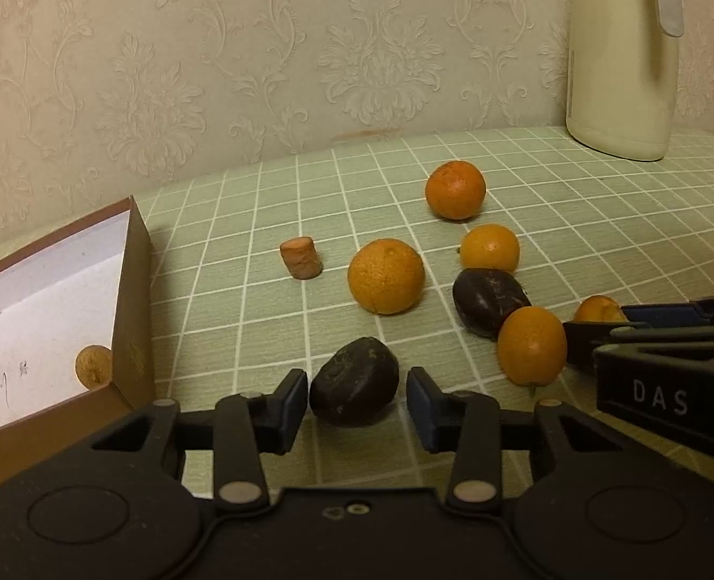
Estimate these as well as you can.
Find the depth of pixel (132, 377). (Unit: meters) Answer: 0.157 m
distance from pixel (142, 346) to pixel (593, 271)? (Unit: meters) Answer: 0.265 m
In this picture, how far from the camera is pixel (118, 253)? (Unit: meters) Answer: 0.296 m
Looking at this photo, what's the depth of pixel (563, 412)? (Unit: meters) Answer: 0.087 m
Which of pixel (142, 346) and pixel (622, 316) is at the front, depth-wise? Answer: Pixel (622, 316)
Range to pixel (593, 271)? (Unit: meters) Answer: 0.214 m
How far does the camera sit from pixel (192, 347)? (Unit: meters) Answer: 0.208 m
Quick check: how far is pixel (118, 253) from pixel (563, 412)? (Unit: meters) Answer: 0.336 m
